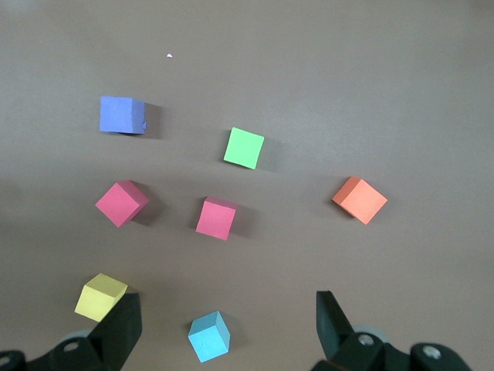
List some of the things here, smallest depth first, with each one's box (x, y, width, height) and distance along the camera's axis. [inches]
- blue cube: [100, 97, 46, 37], 20.6 in
- green cube: [224, 128, 40, 41], 20.6 in
- orange cube: [332, 177, 55, 48], 20.8 in
- pink cube: [196, 196, 41, 44], 21.2 in
- pink cube: [96, 180, 53, 47], 21.3 in
- yellow cube: [75, 274, 52, 48], 22.1 in
- light blue cube: [188, 311, 42, 51], 22.4 in

